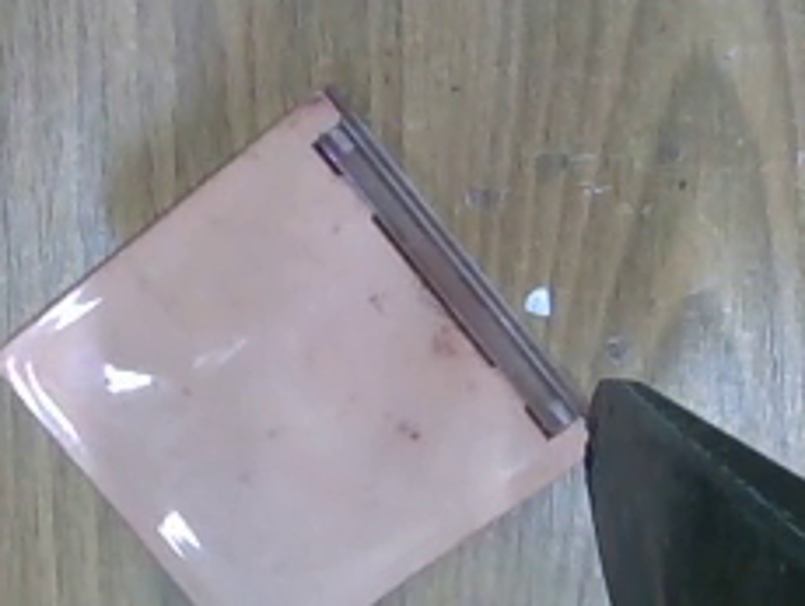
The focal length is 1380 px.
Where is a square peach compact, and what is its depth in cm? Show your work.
Position in the image: (292, 383)
Endpoints: (161, 220), (429, 561)
Size in the image = √((429 - 161)² + (561 - 220)²) = 434 px
Physical size ≈ 6.5 cm
Distance from the camera = focal length · physical size / size in the image = 1380 · 6.5 / 434 = 20.7 cm
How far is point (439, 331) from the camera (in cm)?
20.1
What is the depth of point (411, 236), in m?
0.201
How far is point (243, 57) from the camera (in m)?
0.209
